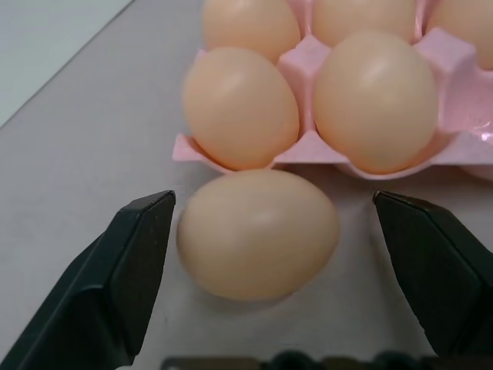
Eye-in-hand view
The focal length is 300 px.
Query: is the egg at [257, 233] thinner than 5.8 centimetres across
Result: Yes.
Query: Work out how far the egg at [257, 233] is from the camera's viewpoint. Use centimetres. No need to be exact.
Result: Approximately 7 centimetres.
